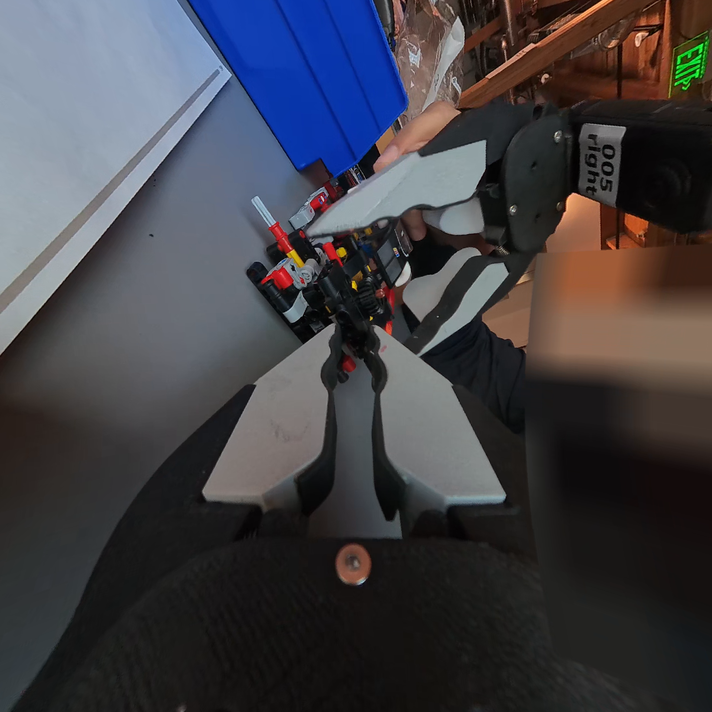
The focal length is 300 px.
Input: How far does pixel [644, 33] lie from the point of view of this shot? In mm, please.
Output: Roughly 3281 millimeters.
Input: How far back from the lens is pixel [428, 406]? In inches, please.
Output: Around 3 inches.
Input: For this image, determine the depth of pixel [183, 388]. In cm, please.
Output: Its depth is about 11 centimeters.
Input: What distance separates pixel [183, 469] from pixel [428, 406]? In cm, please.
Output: My estimate is 6 centimeters.
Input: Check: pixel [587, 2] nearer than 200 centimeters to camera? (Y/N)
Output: N
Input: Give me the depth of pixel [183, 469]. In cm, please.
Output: The camera is 7 centimeters from pixel [183, 469].
